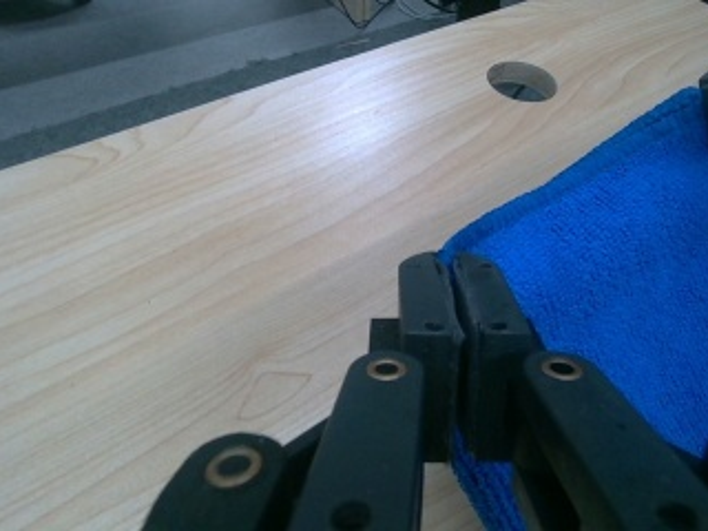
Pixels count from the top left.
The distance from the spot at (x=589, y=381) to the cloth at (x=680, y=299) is 3.3 in.
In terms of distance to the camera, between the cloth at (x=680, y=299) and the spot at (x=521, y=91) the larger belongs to the spot at (x=521, y=91).
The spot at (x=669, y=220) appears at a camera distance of 5.3 in.
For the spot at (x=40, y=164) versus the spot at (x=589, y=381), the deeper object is the spot at (x=40, y=164).
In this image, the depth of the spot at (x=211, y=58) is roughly 53.9 in.
